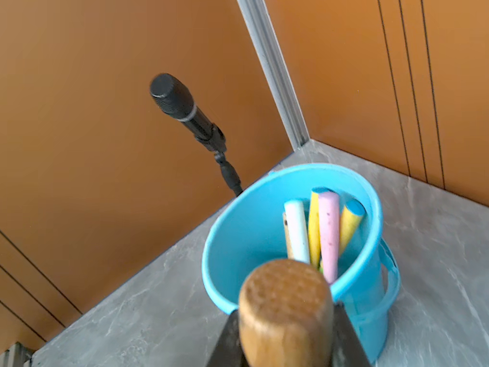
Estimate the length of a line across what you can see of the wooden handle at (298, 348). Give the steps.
Real size ≈ 1.8 cm
Opposite edges: (243, 348), (331, 348)
Size in the image = 331 − 243 = 88 px
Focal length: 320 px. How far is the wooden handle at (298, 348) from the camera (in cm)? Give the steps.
Distance from the camera = focal length × real size / size in the image = 320 × 1.8 / 88 = 6.5 cm
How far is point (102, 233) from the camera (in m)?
0.680
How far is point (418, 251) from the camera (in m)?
0.489
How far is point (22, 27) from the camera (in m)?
0.540
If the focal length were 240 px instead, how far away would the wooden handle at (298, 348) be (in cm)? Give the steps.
Distance from the camera = focal length × real size / size in the image = 240 × 1.8 / 88 = 4.9 cm
